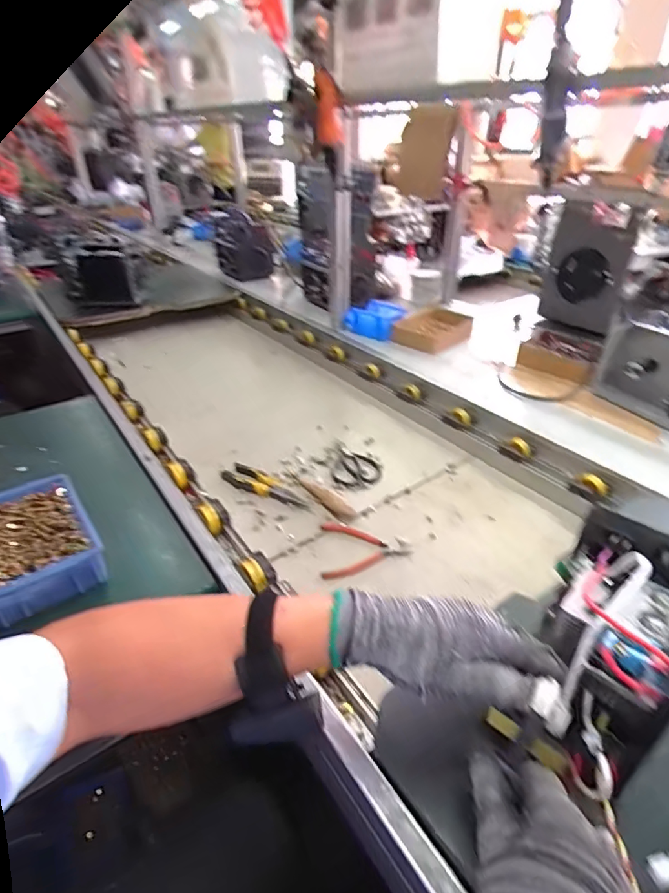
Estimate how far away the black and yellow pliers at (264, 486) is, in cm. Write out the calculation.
Opposite edges: (220, 472), (307, 504)
Actual size parallel to the image plane ≈ 17.2 cm
Size in the image = √((307 − 220)² + (504 − 472)²) = 93 px
Focal length ≈ 470 px
Distance = focal length × actual size / size in the image = 470 × 17.2 / 93 = 86.9 cm
